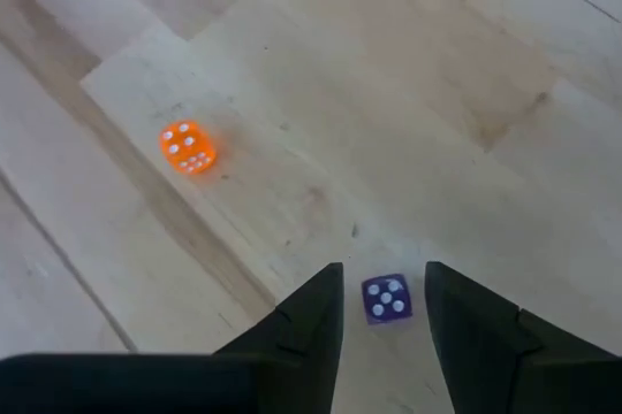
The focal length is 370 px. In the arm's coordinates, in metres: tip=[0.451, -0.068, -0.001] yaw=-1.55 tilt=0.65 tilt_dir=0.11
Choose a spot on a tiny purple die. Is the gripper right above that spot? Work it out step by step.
Tiny purple die: at (386, 294)
Where the gripper would land: (386, 279)
Error right in the picture ≈ 0.000 m
Error up in the picture ≈ -0.005 m
Picture right, in the arm's axes = (cos(yaw), sin(yaw)) = (cos(-1.55), sin(-1.55)) = (0.021, -1.000)
Picture up, in the arm's axes = (-sin(yaw), cos(yaw)) = (1.000, 0.021)
Move = error right × picture right + error up × picture up = 0.000 × (0.021, -1.000) + (-0.005) × (1.000, 0.021) = (-0.005, 0.000) m
Target = tip + move = (0.451, -0.068) + (-0.005, 0.000) = (0.446, -0.068) m
Distance to move = √((-0.005)² + 0.000²) = 0.005 m
Lined up (within 0.02 m)? 0.005 < 0.02, so yes
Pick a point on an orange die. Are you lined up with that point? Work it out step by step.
Orange die: at (186, 145)
Where the gripper would land: (386, 279)
Error right in the picture ≈ -0.068 m
Error up in the picture ≈ 0.046 m
Picture right, in the arm's axes = (cos(yaw), sin(yaw)) = (cos(-1.55), sin(-1.55)) = (0.021, -1.000)
Picture up, in the arm's axes = (-sin(yaw), cos(yaw)) = (1.000, 0.021)
Move = error right × picture right + error up × picture up = -0.068 × (0.021, -1.000) + 0.046 × (1.000, 0.021) = (0.045, 0.069) m
Target = tip + move = (0.451, -0.068) + (0.045, 0.069) = (0.496, 0.001) m
Distance to move = √(0.045² + 0.069²) = 0.082 m
Lined up (within 0.02 m)? 0.082 ≥ 0.02, so no
